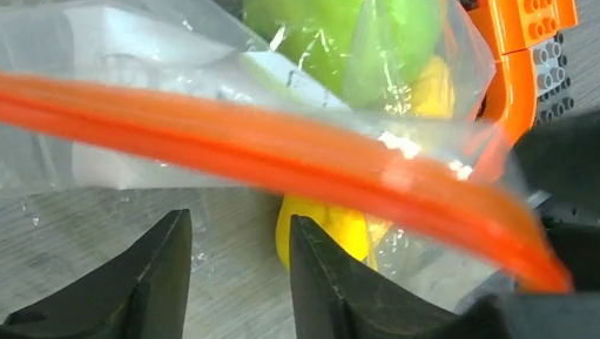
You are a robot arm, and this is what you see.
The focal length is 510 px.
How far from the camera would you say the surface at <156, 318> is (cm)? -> 9.5 centimeters
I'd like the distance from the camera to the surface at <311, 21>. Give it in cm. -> 19.7 centimeters
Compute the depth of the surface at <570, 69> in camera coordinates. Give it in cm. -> 41.7 centimeters
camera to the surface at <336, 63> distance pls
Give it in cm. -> 19.7 centimeters
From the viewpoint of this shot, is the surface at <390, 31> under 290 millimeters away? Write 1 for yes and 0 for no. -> 1
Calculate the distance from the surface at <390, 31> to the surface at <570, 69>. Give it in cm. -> 27.6 centimeters
